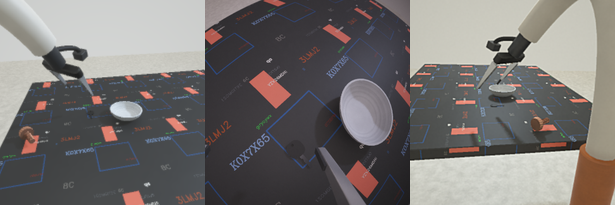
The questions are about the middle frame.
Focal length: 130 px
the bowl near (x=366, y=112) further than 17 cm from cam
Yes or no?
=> yes
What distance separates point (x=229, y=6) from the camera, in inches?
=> 59.6 in
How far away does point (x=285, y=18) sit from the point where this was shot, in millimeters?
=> 293 mm
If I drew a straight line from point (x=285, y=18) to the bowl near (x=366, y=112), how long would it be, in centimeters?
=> 28.8 cm
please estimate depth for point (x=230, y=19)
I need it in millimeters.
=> 268 mm
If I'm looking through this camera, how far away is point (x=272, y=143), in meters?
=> 0.181 m
